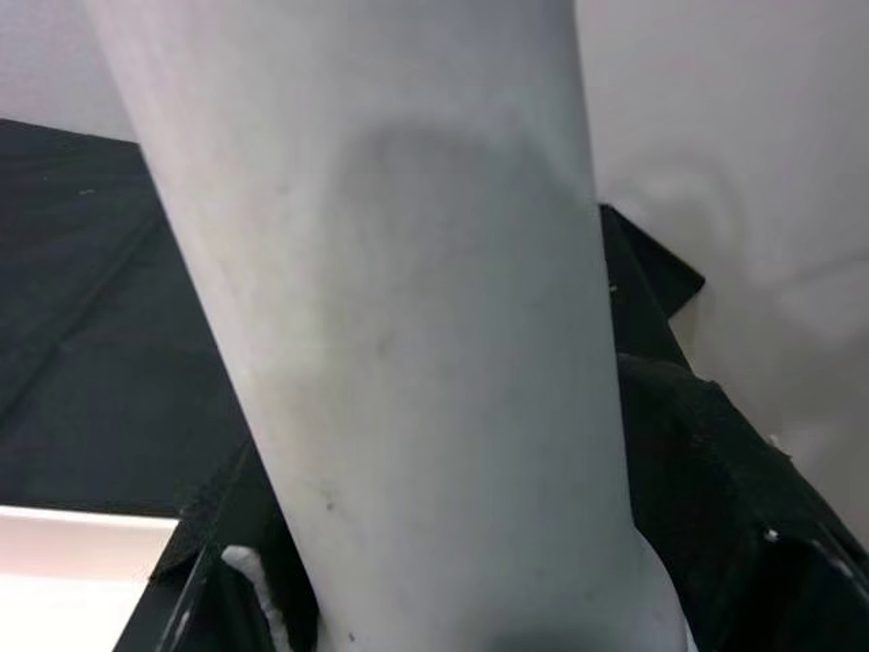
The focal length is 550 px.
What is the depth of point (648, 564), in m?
0.067
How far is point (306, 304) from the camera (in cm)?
5.2
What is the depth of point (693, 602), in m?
0.064
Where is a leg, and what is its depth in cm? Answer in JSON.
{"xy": [406, 340], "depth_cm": 5.1}
